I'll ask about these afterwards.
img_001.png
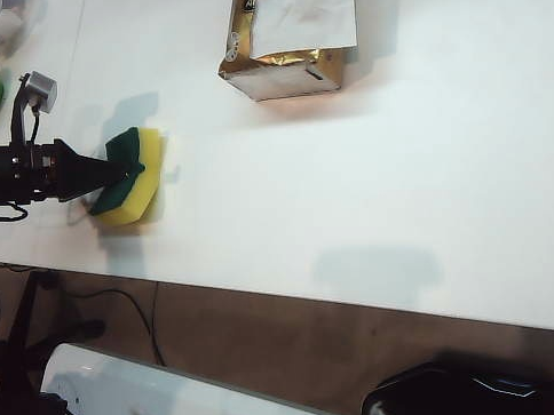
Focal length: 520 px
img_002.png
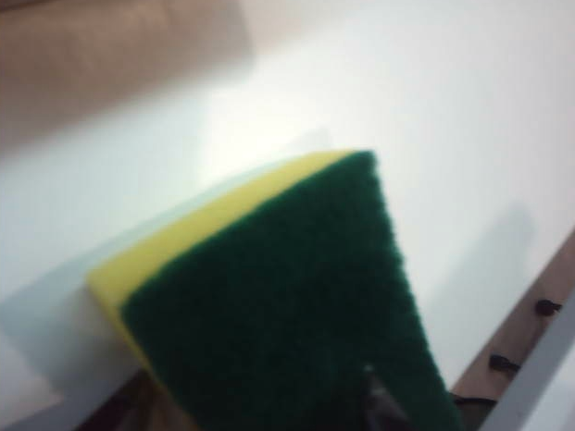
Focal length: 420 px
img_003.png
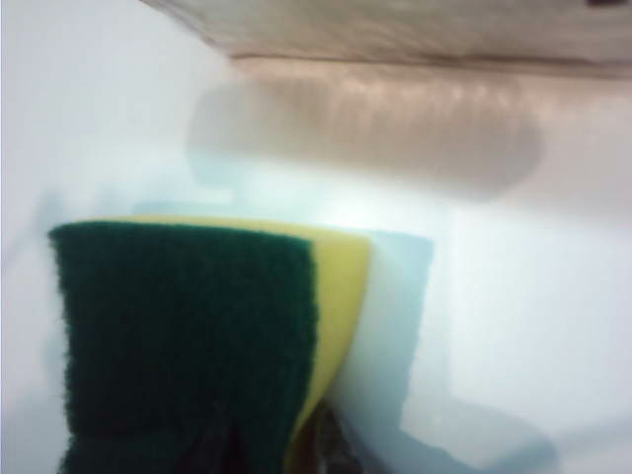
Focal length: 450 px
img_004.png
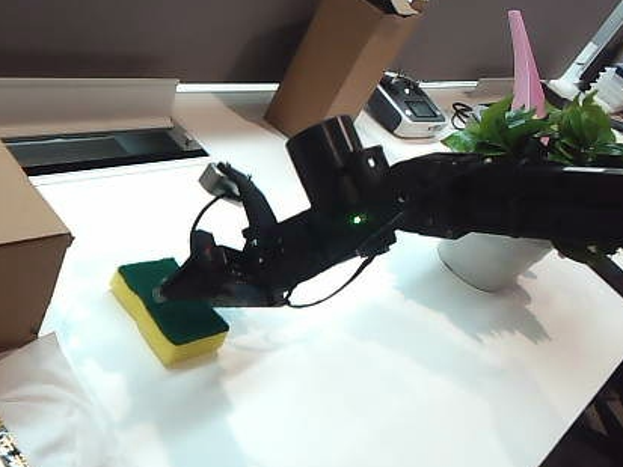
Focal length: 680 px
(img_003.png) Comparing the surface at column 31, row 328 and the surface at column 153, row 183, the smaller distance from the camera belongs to the surface at column 153, row 183.
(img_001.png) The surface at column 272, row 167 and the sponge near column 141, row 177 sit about 0.167 m from each other.
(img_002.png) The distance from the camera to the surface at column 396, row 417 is 0.081 m.
